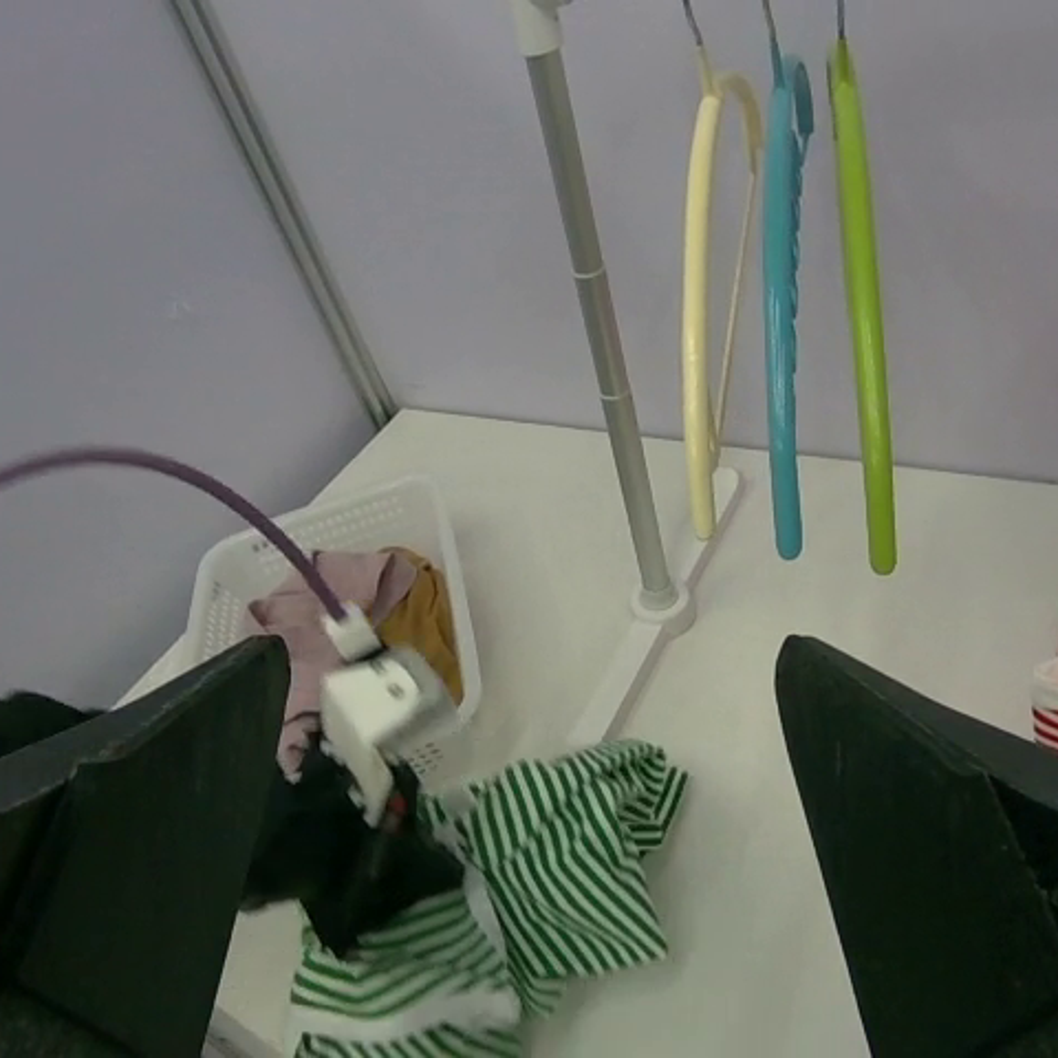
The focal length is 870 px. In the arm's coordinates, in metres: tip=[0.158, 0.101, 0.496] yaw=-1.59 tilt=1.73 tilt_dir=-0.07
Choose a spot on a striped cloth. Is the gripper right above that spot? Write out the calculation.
Striped cloth: at (554, 909)
Going straight down, the gripper lands: below the picture
Offset right in the picture ≈ -0.096 m
Offset up in the picture ≈ 0.148 m
Picture right, in the arm's axes = (cos(yaw), sin(yaw)) = (cos(-1.59), sin(-1.59)) = (-0.019, -1.000)
Picture up, in the arm's axes = (-sin(yaw), cos(yaw)) = (1.000, -0.019)
Move = offset right × picture right + offset up × picture up = -0.096 × (-0.019, -1.000) + 0.148 × (1.000, -0.019) = (0.150, 0.093) m
Goal = tip + move = (0.158, 0.101) + (0.150, 0.093) = (0.308, 0.194) m
Distance to move = √(0.150² + 0.093²) = 0.176 m
Lined up (within 0.02 m)? 0.176 ≥ 0.02, so no
